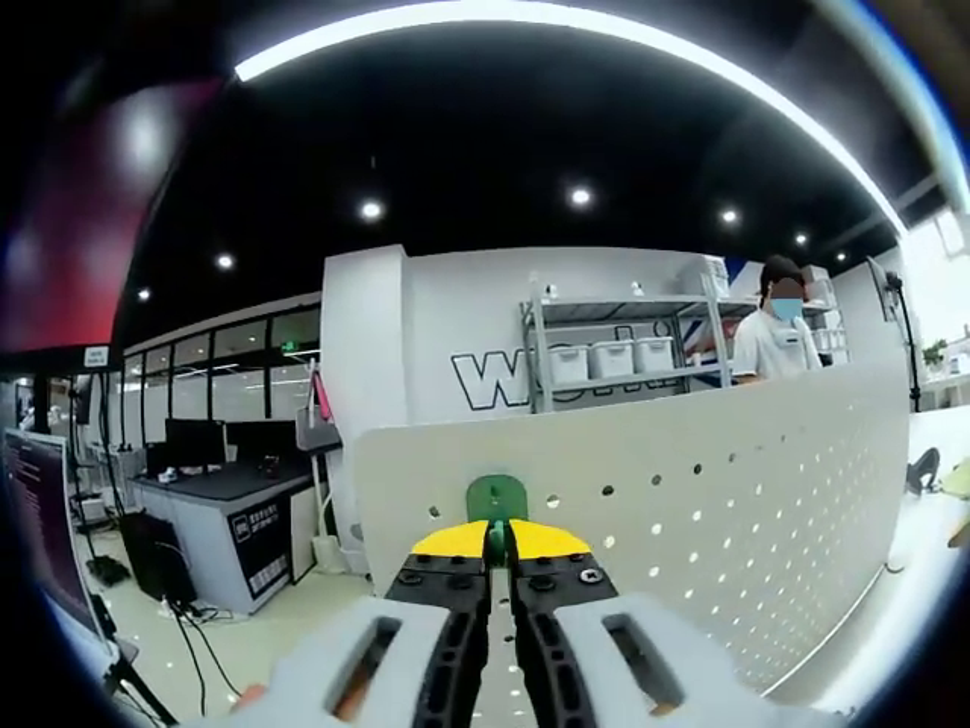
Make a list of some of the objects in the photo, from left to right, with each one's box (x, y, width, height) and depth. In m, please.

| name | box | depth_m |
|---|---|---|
| black computer monitor | [226, 420, 74, 43] | 2.588 |
| metal shelf rack | [520, 276, 238, 137] | 1.998 |
| white storage bin | [549, 346, 39, 38] | 2.067 |
| white storage bin | [590, 341, 44, 38] | 2.070 |
| white storage bin | [634, 337, 40, 36] | 2.058 |
| white storage bin | [677, 255, 52, 44] | 2.478 |

